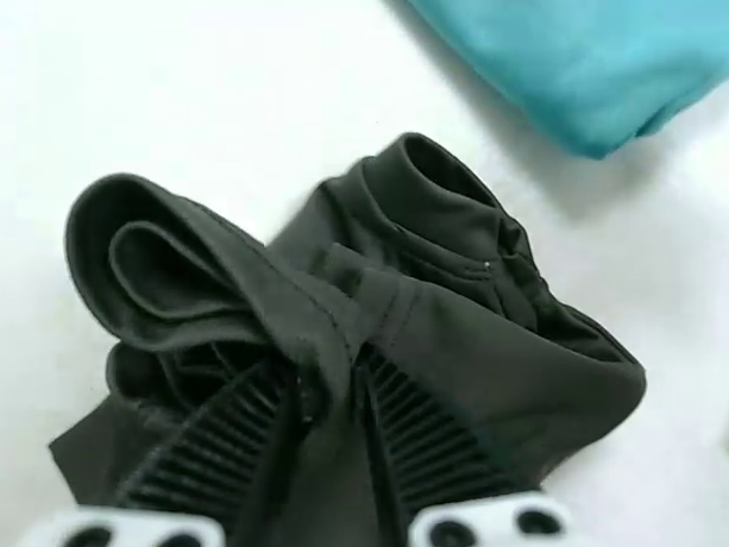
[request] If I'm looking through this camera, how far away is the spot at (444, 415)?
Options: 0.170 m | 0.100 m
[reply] 0.100 m
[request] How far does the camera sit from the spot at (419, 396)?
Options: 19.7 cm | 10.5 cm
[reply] 10.5 cm
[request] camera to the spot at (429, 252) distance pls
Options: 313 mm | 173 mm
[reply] 173 mm
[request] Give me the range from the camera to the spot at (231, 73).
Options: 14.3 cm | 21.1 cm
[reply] 21.1 cm
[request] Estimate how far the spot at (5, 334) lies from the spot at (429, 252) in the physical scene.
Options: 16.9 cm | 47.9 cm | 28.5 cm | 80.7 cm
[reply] 16.9 cm
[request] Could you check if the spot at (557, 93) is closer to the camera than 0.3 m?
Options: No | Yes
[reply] Yes
